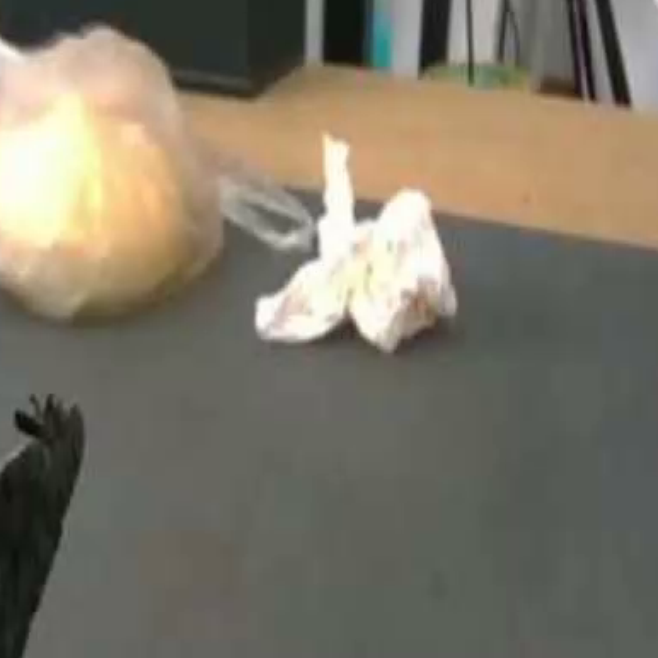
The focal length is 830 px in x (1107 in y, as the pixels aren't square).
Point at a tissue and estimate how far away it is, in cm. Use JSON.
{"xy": [360, 273], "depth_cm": 30.2}
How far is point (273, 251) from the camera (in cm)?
35.0
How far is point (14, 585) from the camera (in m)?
0.10
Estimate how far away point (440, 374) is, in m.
0.29
